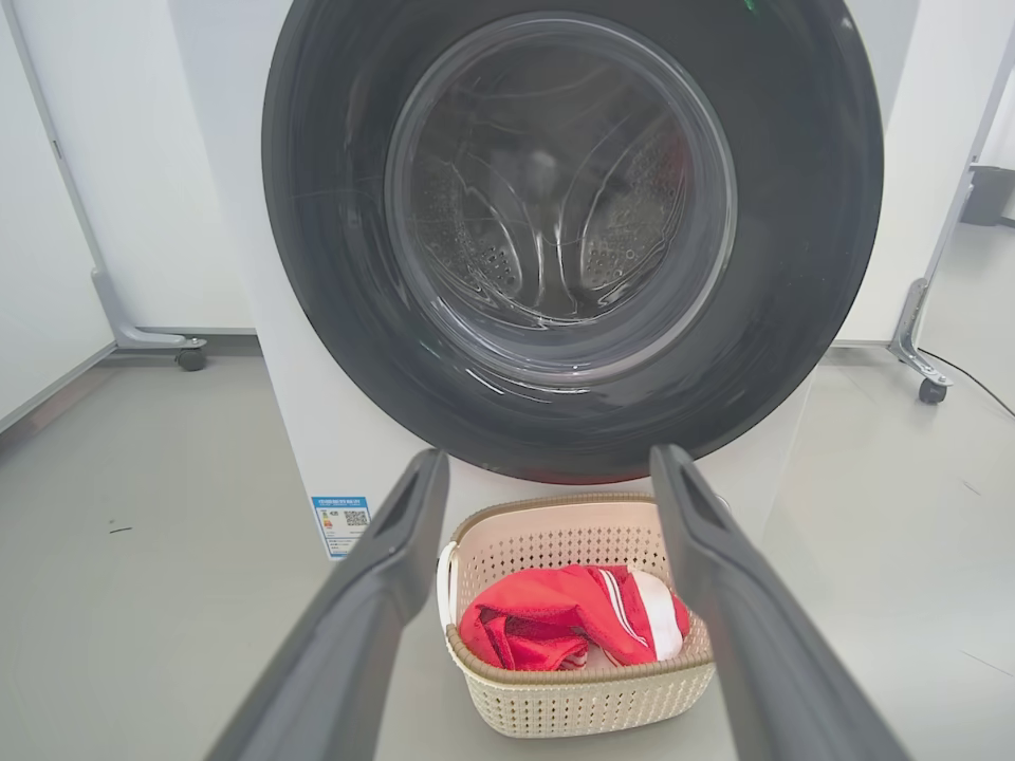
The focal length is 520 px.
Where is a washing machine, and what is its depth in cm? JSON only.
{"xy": [548, 186], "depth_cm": 49.1}
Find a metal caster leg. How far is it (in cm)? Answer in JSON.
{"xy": [901, 347], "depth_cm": 116.7}
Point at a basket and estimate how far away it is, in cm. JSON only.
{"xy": [595, 530], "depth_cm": 60.3}
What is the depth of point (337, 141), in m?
0.410
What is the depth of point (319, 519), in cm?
61.4
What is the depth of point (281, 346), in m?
0.508
